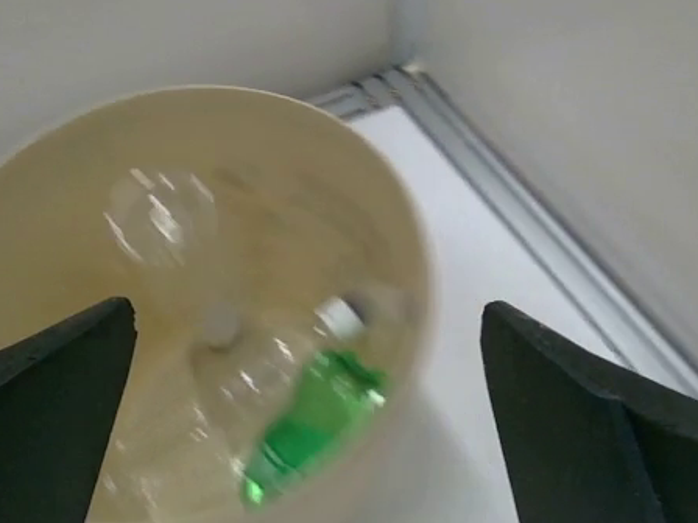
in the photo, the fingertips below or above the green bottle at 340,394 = above
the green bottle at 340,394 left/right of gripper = right
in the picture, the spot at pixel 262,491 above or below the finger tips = below
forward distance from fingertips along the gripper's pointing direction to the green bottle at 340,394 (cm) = 9
